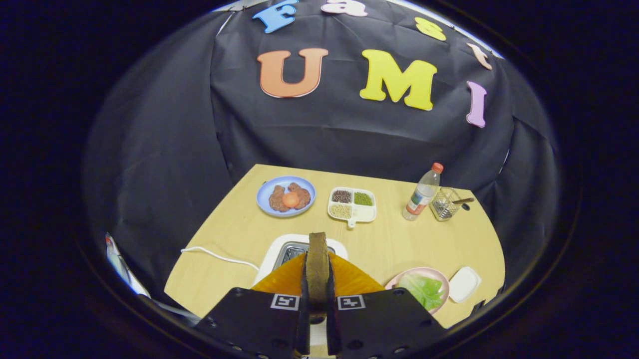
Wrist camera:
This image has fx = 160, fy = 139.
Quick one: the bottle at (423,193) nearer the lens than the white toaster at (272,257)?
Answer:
Nope.
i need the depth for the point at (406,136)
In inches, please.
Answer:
Depth: 25.9 in.
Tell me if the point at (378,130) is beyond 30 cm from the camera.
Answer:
Yep.
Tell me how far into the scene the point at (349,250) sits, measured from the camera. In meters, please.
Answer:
Close to 0.383 m.
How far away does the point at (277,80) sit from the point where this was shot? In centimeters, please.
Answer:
About 54.5 cm.
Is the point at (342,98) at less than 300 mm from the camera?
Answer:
Nope.
